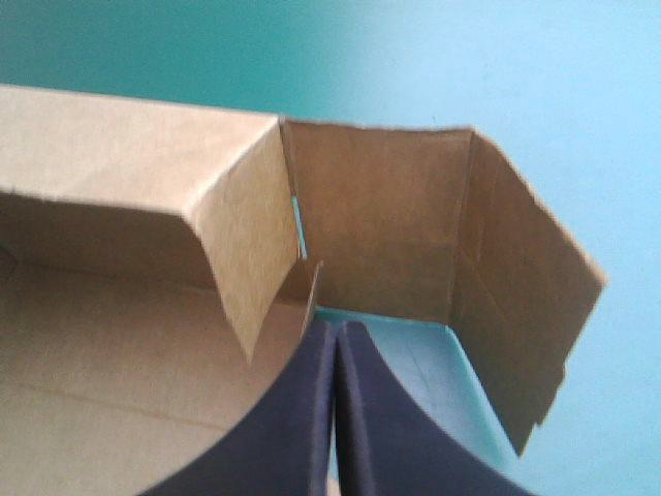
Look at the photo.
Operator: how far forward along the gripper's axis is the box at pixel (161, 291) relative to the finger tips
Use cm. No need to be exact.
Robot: Around 28 centimetres to go.
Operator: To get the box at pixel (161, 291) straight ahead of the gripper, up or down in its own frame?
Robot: Shift down.
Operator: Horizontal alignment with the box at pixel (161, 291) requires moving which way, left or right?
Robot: Left for the box at pixel (161, 291).
